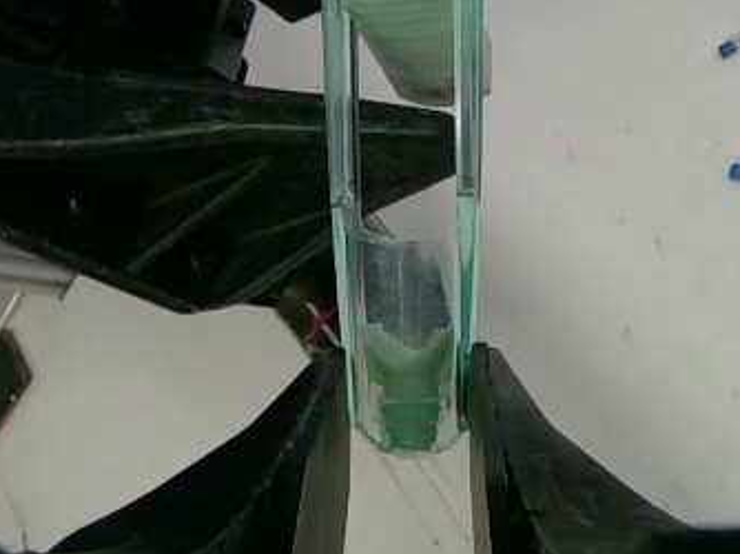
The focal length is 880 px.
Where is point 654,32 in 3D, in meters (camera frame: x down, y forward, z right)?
(-0.147, 0.509, 0.171)

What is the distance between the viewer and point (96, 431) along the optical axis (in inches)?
32.58

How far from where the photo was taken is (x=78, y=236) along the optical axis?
0.177 meters

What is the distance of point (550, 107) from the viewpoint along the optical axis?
551mm

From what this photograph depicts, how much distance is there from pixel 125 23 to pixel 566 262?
1.226 ft

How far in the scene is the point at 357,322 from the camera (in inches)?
5.95

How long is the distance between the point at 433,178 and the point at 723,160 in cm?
37.1

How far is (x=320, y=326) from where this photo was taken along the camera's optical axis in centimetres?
66.0

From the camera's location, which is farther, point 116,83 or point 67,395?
point 67,395

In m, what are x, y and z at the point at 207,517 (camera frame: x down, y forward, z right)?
(0.021, 0.080, -0.014)

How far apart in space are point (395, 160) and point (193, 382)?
2.044ft

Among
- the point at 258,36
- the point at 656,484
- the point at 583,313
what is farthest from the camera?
the point at 258,36

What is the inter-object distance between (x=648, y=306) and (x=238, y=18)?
0.335 metres

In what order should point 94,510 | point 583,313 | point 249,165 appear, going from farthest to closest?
1. point 94,510
2. point 583,313
3. point 249,165

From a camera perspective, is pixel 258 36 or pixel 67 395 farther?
pixel 67 395

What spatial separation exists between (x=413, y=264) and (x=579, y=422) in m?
0.396

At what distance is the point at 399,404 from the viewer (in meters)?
0.152

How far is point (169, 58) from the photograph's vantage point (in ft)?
0.692

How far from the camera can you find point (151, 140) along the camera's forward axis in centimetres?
15.8

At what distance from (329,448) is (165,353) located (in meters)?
0.702

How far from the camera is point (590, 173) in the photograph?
0.526 m

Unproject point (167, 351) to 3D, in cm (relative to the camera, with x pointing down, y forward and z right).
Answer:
(6.4, 77.6, -17.4)

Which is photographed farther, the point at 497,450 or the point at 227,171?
the point at 227,171
